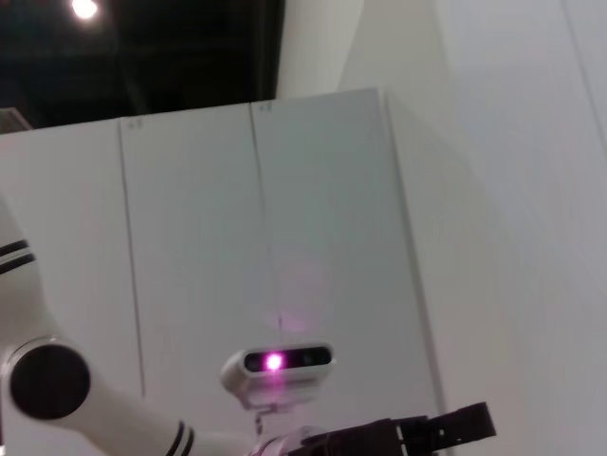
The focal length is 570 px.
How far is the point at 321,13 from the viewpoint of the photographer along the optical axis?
2.24 meters

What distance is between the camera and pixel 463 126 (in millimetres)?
1132

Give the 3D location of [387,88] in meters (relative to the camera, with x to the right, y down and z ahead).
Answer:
(0.210, -0.382, 1.556)

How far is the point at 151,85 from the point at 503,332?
4.46 m

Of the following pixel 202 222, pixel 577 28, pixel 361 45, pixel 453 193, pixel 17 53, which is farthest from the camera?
pixel 17 53

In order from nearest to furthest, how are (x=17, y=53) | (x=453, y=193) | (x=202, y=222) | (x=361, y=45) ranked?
(x=453, y=193) → (x=202, y=222) → (x=361, y=45) → (x=17, y=53)

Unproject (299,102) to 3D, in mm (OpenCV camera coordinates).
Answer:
(-29, -343, 1537)

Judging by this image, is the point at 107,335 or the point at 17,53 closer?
the point at 107,335

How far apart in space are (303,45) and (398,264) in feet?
5.38

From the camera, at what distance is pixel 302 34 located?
2741 mm

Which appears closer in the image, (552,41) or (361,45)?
(552,41)

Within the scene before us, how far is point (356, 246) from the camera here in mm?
1459

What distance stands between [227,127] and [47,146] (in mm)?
462

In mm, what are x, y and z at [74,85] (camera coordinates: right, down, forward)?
(-1933, -1192, 4758)

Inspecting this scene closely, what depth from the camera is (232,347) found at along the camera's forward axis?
4.624 ft

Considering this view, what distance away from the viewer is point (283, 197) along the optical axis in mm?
1483

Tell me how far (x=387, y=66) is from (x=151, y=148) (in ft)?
2.17

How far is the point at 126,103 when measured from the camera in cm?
501.9

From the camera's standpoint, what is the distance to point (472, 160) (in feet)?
3.63

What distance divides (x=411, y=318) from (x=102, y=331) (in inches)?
29.93

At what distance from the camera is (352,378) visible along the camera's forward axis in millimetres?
1397

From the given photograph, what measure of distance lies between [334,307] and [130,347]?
20.04 inches
